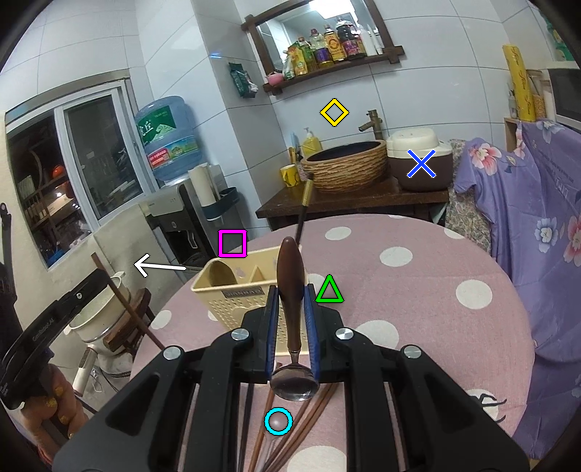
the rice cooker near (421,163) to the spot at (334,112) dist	0.650 m
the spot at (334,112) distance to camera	1.032 m
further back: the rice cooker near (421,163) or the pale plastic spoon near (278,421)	The rice cooker
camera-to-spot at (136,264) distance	0.914 m
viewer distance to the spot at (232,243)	1.089 m
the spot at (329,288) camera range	0.414 m
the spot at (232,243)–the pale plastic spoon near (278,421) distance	0.944 m
